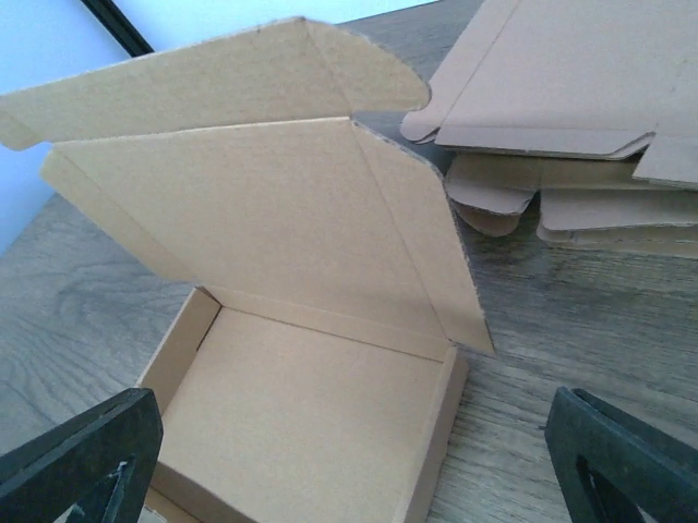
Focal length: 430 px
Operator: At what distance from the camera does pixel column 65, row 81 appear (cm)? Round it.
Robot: The depth is 16 cm.
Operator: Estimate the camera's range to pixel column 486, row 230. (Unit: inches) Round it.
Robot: Close to 10 in.
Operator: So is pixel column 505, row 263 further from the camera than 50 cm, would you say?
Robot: Nope
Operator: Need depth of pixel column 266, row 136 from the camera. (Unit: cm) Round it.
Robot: The depth is 14 cm.
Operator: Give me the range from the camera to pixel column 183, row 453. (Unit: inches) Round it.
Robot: The camera is 11 in from pixel column 183, row 453.
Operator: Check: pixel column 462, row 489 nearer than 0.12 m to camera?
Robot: Nope
